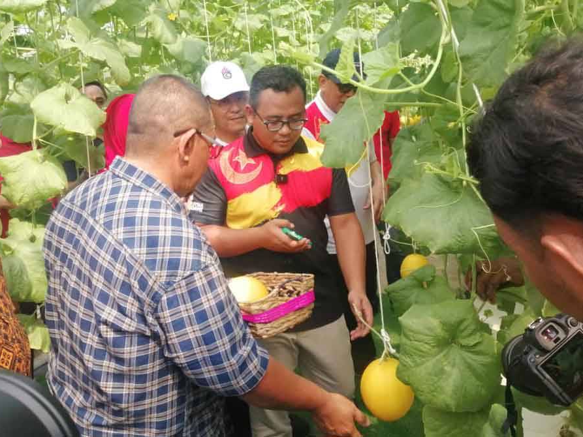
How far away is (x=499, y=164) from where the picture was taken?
681 mm

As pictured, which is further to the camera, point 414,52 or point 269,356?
point 414,52

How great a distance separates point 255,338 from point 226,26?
8.05 ft

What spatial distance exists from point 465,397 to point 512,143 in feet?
2.73

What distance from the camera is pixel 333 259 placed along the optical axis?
8.78 ft

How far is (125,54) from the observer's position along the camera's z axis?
2.41 m

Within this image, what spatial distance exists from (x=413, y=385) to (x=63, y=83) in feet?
4.46

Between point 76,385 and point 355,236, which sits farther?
point 355,236

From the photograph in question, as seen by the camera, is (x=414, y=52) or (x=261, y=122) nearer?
(x=414, y=52)

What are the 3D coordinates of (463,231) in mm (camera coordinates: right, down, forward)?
(345, 26, 1282)

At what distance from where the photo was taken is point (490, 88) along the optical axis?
55.0 inches

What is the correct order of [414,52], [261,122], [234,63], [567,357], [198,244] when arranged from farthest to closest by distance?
1. [234,63]
2. [261,122]
3. [414,52]
4. [198,244]
5. [567,357]

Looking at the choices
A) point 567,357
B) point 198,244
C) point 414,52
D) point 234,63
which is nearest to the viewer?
point 567,357

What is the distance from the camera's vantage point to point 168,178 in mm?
1378

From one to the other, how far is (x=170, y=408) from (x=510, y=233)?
2.96ft

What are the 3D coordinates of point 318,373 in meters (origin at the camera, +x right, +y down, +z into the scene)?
(0.09, 0.54, 2.21)

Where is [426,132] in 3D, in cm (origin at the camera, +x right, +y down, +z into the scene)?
(41, -26, 195)

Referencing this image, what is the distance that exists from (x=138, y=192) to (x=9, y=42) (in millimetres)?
1665

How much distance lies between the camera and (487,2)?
48.9 inches

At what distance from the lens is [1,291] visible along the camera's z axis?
5.37 ft

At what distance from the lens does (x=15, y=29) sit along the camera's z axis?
238cm

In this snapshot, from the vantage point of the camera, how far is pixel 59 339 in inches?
57.6

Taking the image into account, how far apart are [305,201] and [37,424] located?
1.54m
